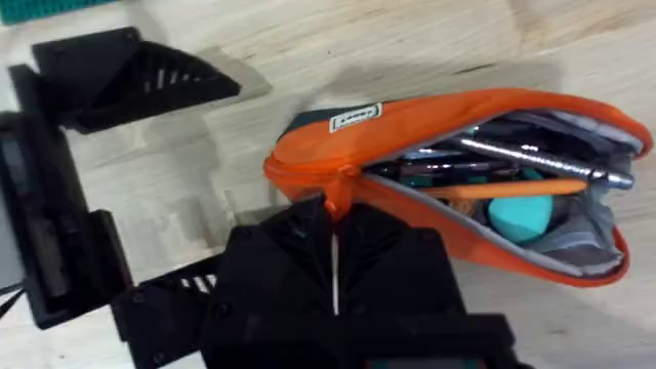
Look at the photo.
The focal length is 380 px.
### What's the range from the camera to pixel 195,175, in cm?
Around 32.0 cm.

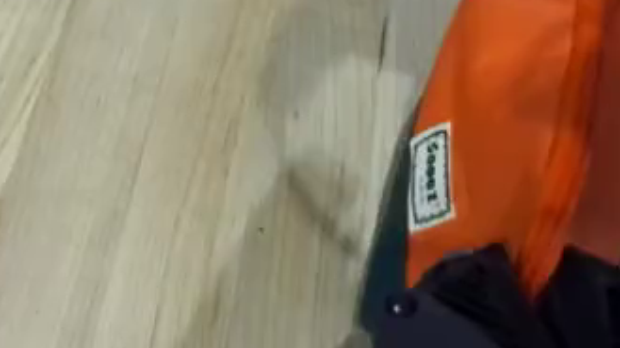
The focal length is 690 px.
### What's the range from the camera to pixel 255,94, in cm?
Around 29.8 cm.

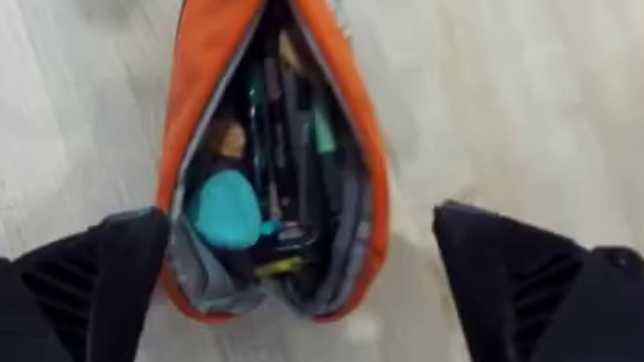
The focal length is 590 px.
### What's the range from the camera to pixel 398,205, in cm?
Around 36.1 cm.

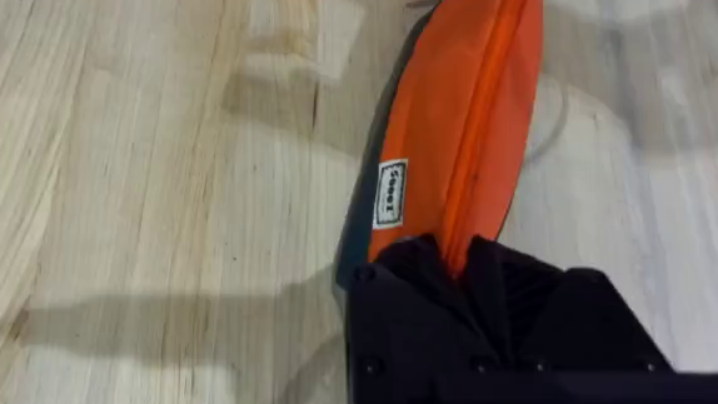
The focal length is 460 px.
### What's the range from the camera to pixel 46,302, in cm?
Around 21.9 cm.

